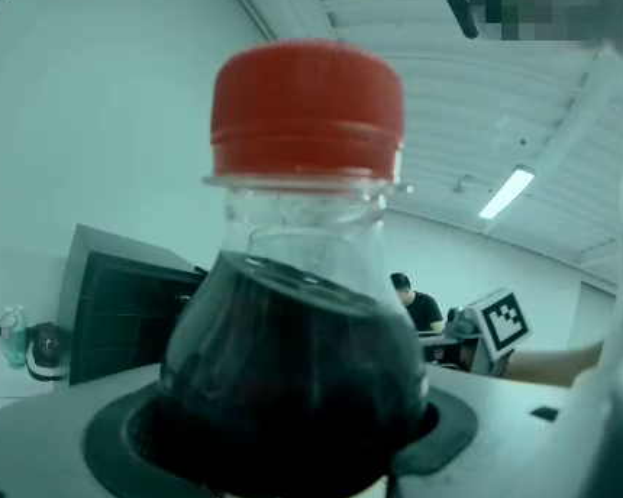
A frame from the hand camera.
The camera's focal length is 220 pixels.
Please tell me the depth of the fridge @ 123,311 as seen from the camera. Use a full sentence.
The fridge @ 123,311 has a depth from the camera of 0.487 m.

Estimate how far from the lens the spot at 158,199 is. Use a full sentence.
The spot at 158,199 has a depth from the camera of 0.931 m.

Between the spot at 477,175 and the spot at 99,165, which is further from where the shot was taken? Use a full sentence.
Ranking the spot at 99,165 and the spot at 477,175 by depth, the farther comes out as the spot at 477,175.

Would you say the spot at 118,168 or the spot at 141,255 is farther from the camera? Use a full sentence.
Checking the spot at 118,168 against the spot at 141,255, the farther from the camera turns out to be the spot at 118,168.

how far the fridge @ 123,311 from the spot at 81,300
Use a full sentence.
Going straight from the fridge @ 123,311 to the spot at 81,300 covers 0.176 m.

